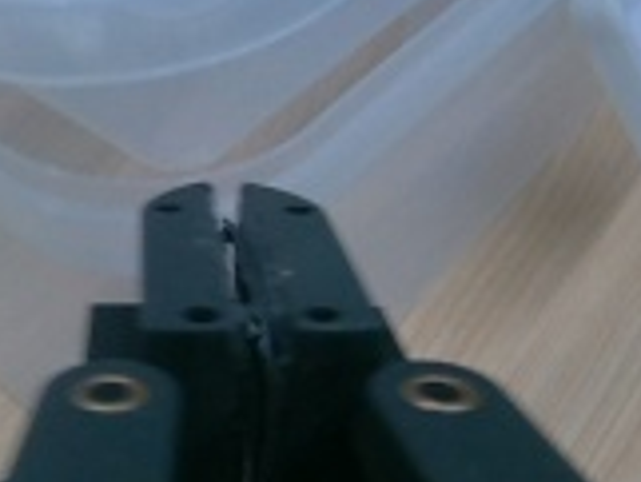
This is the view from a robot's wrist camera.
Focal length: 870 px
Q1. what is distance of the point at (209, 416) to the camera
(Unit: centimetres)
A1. About 8.4 centimetres

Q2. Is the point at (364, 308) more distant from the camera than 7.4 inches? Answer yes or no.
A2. No

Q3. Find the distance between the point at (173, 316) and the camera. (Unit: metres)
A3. About 0.085 metres

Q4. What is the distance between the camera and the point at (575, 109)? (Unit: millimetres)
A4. About 286 millimetres

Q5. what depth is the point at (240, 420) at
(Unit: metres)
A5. About 0.087 metres

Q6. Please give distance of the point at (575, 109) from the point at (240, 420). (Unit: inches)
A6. About 8.8 inches

